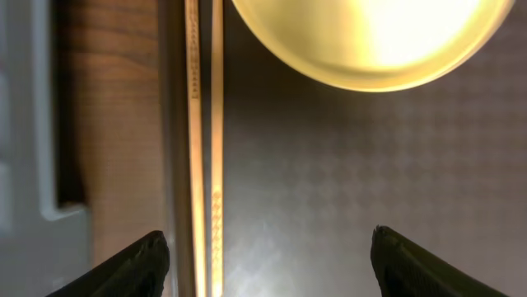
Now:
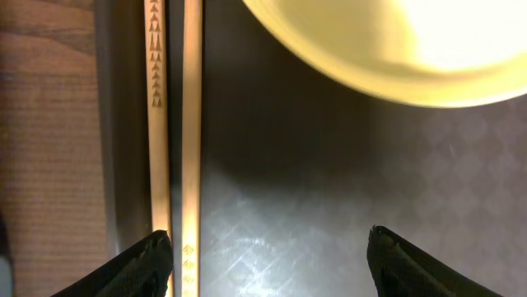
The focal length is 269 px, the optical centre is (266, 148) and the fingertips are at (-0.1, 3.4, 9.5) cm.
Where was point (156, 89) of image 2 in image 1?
[194, 82]
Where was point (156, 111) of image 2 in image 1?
[194, 101]
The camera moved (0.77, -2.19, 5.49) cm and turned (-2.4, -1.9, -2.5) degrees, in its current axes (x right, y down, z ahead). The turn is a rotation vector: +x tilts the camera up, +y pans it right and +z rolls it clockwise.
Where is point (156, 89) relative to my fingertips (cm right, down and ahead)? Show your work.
Match in image 1: (194, 82)
Lens distortion: small
Corrected for the turn = (194, 82) rotated by (2.4, 1.9, 2.5) degrees = (206, 68)
Disparity in x = 206 - 156 = 50 px
Pixels from centre = 206 - 266 = -60 px
Depth = (focal length × move right - pixels from centre × move ahead) / disparity = (269 × 0.77 - (-60) × 5.49) / 50 = (207.13 - (-329.4)) / 50 = 536.53 / 50 = 10.7 cm
Right of the camera = (x - centre x) × depth / focal length = (156 - 266) × 10.7 / 269 = -4.4 cm
Down from the camera = (y - centre y) × depth / focal length = (89 - 148) × 10.7 / 269 = -2.3 cm
From the fingertips = (right, down, depth) - fingertips = (-4.4, -2.3, 10.7) - (-0.1, 3.4, 9.5) = (-4.3, -5.7, 1.2) cm
Between the fingers? no
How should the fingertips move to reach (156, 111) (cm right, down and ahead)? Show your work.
Match in image 1: (194, 101)
Lens distortion: small
Corrected for the turn = (194, 101) rotated by (2.4, 1.9, 2.5) degrees = (205, 87)
Disparity in x = 205 - 156 = 49 px
Pixels from centre = 205 - 266 = -61 px
Depth = (focal length × move right - pixels from centre × move ahead) / disparity = (269 × 0.77 - (-61) × 5.49) / 49 = (207.13 - (-334.89)) / 49 = 542.02 / 49 = 11.1 cm
Right of the camera = (x - centre x) × depth / focal length = (156 - 266) × 11.1 / 269 = -4.5 cm
Down from the camera = (y - centre y) × depth / focal length = (111 - 148) × 11.1 / 269 = -1.5 cm
From the fingertips = (right, down, depth) - fingertips = (-4.5, -1.5, 11.1) - (-0.1, 3.4, 9.5) = (-4.4, -4.9, 1.6) cm
Between the fingers? no
